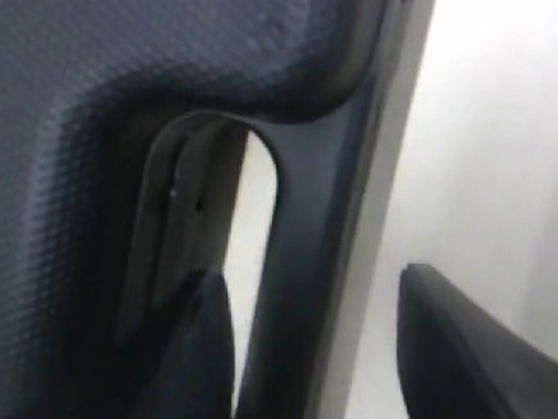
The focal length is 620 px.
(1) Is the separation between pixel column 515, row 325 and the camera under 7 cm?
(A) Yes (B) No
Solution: (B)
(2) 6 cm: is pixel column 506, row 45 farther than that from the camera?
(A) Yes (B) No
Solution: (A)
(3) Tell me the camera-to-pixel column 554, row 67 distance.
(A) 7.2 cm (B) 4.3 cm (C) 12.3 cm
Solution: (C)
